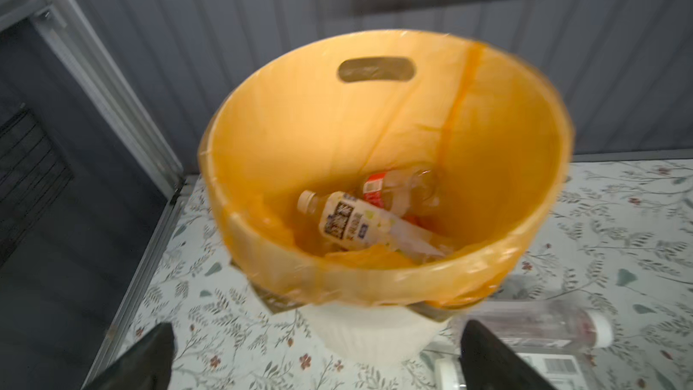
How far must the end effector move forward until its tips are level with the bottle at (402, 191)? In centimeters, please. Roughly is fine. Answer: 27 centimeters forward.
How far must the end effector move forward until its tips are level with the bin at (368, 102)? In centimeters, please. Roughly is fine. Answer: 30 centimeters forward.
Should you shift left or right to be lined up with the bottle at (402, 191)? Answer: My answer: right.
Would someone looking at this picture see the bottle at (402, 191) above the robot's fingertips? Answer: Yes.
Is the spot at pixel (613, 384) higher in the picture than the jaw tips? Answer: No.
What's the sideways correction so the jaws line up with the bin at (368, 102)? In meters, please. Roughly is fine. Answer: For the bin at (368, 102): 0.07 meters right.
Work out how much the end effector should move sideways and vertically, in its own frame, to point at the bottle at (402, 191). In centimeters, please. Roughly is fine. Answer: Shift 12 centimeters right and 11 centimeters down.
